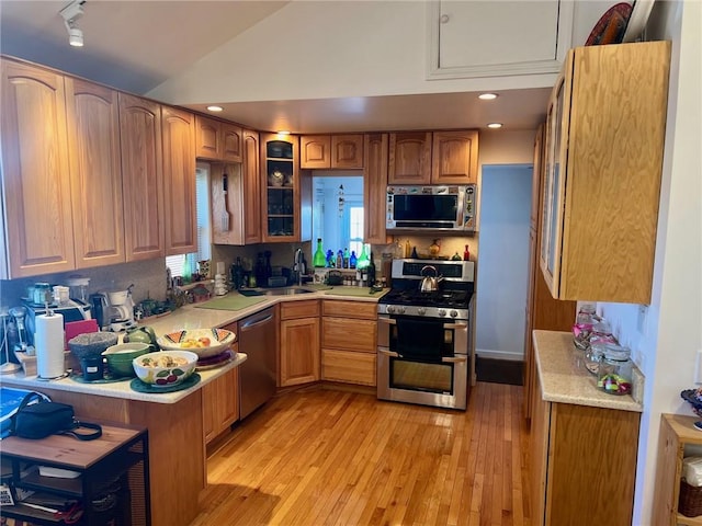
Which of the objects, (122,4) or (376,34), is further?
(376,34)

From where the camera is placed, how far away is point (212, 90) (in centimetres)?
315

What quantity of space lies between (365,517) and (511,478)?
39.2 inches

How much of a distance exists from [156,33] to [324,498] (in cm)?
281

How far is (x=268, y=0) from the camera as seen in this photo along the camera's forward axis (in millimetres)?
2836

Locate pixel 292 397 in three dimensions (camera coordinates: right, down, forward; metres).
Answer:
(-0.52, 1.19, 4.29)

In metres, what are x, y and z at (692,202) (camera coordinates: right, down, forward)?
(1.17, -0.21, 1.66)

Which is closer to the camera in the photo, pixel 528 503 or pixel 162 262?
pixel 528 503

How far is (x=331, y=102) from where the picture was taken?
3125mm

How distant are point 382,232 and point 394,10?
2002 millimetres

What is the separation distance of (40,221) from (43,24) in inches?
37.0

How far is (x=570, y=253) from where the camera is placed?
75.0 inches

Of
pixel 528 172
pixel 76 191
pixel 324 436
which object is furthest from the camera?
pixel 528 172

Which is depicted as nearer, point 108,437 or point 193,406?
point 108,437

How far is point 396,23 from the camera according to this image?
2.81 meters

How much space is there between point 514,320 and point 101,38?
4.48 m

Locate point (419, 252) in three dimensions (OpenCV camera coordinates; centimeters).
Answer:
(66, -10, 464)

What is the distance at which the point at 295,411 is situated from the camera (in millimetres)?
3998

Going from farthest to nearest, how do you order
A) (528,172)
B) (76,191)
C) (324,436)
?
(528,172)
(324,436)
(76,191)

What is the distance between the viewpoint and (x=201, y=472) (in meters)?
2.66

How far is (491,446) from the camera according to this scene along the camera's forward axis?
11.2 feet

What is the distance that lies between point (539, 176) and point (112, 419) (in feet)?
10.1

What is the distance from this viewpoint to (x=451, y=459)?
3.24m
